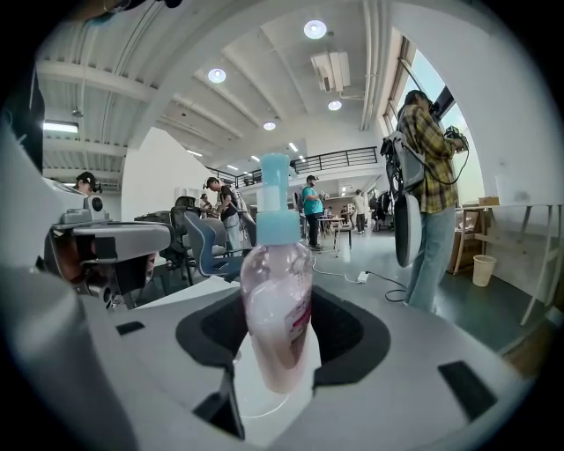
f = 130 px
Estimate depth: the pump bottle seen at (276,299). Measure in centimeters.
The pump bottle seen at (276,299) appears at a camera distance of 7 cm.
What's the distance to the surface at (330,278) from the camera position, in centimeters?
In camera coordinates, the surface at (330,278) has a depth of 140 cm.
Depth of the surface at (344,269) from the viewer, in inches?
The surface at (344,269) appears at a camera distance of 63 in.
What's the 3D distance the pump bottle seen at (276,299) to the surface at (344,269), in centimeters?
distance from the pump bottle seen at (276,299) to the surface at (344,269) is roughly 185 cm
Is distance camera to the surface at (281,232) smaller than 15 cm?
Yes.
